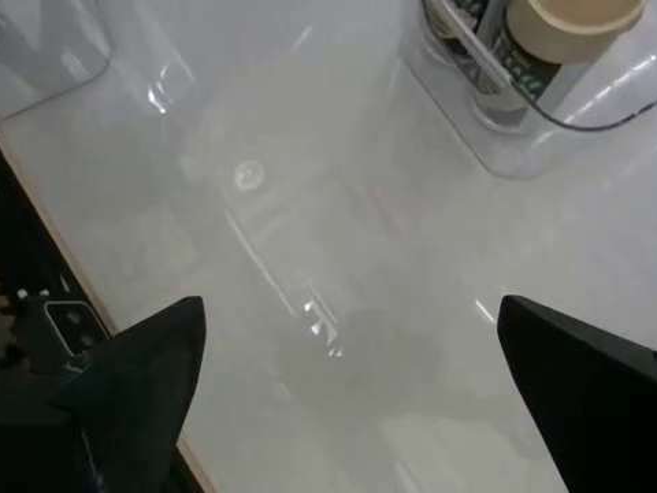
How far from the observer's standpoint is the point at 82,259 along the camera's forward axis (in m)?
0.329

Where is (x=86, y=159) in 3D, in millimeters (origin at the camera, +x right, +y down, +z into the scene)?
(-190, -68, 343)

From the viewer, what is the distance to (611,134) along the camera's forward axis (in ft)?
1.027

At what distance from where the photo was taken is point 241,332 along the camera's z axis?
1.014ft

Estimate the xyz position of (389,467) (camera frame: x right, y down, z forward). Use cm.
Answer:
(3.9, 14.3, 28.6)

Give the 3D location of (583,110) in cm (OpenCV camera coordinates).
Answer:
(18.2, -9.7, 31.8)

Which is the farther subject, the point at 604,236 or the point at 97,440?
the point at 604,236

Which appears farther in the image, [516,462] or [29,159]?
[29,159]

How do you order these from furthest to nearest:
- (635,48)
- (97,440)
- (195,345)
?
(635,48) → (195,345) → (97,440)

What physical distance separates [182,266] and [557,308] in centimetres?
26.0

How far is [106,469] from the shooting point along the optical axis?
0.064m

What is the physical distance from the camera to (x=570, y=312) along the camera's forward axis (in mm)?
294

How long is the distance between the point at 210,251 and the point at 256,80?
0.138 m

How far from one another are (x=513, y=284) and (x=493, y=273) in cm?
1.5

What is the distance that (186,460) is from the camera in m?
0.298

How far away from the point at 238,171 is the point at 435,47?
171 mm

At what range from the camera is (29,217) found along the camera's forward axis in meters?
0.339

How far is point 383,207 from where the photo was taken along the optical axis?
31.7 centimetres

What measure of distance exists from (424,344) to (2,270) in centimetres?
136.4

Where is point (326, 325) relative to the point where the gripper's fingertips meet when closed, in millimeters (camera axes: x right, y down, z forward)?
(-10, 35, 196)

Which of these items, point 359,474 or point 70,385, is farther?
point 359,474

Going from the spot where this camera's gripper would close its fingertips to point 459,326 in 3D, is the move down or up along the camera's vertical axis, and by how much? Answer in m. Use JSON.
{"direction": "down", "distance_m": 0.035}

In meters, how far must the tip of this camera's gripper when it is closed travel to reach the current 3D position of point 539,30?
0.187

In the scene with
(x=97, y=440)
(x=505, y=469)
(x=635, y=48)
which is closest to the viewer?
(x=97, y=440)

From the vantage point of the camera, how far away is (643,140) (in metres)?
0.310

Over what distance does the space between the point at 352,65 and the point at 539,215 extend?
0.577 ft

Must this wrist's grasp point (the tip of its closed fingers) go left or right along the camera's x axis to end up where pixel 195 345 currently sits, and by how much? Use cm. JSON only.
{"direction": "left", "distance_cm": 3.8}
